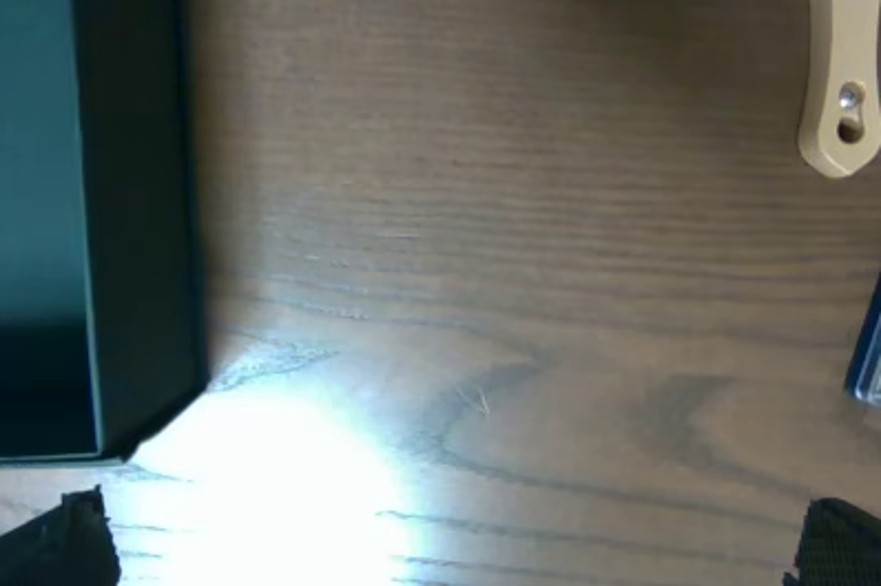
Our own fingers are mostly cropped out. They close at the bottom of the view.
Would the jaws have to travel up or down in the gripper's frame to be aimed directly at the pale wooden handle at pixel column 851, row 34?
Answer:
up
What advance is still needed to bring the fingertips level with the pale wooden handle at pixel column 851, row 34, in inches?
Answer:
8.0
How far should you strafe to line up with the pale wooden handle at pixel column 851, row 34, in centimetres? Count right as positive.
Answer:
14.4
